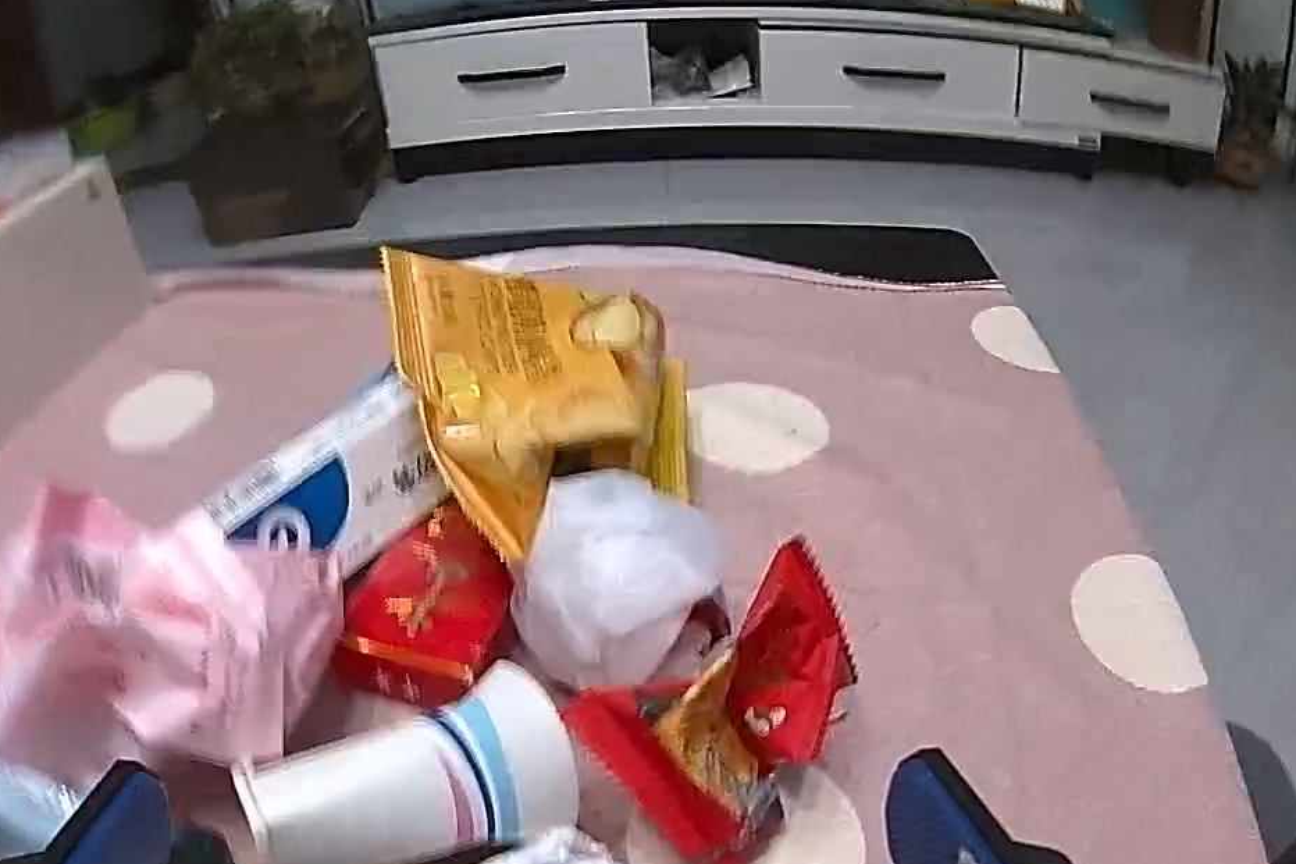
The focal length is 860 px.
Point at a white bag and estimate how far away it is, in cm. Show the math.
Pixel: (619, 561)
Endpoints: (527, 554), (689, 610)
Apparent size = sqrt((689 - 527)^2 + (610 - 554)^2) = 171 px
Physical size ≈ 5.1 cm
Depth = focal length * physical size / apparent size = 860 * 5.1 / 171 = 25.6 cm
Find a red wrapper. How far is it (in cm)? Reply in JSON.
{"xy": [697, 756], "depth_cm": 21.9}
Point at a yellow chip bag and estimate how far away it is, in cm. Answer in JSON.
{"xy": [512, 366], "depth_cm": 31.1}
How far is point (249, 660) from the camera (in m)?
0.222
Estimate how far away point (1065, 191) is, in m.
1.579
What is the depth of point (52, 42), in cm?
253.5
